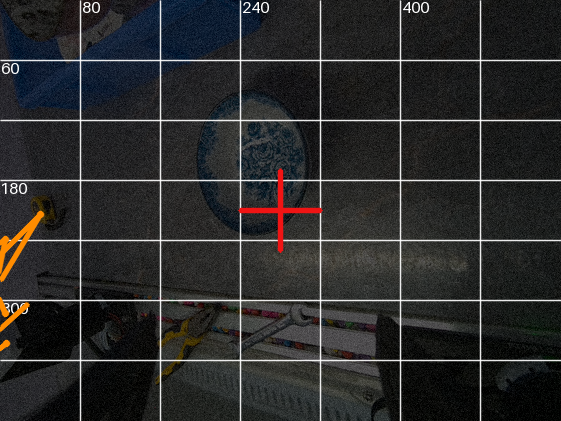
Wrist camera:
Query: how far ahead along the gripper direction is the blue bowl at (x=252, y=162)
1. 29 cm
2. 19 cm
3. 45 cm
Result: 2
